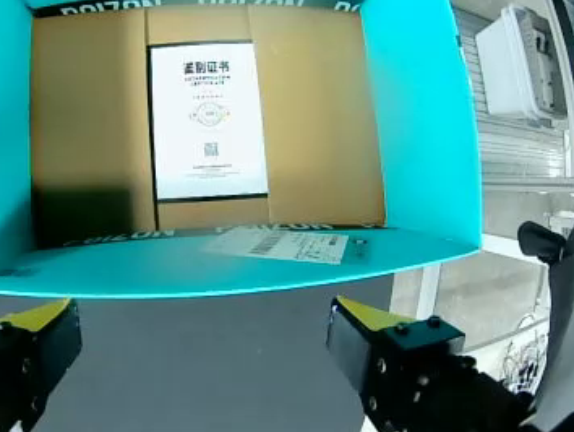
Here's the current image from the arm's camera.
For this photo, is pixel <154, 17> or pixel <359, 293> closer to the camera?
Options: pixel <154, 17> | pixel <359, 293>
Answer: pixel <154, 17>
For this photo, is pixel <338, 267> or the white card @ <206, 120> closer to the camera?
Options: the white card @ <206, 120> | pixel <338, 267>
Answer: pixel <338, 267>
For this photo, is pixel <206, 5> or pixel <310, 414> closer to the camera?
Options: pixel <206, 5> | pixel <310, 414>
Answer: pixel <206, 5>
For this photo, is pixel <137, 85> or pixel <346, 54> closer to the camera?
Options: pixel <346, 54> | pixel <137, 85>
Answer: pixel <137, 85>
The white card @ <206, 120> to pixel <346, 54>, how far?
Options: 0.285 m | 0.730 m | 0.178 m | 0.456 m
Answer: 0.178 m
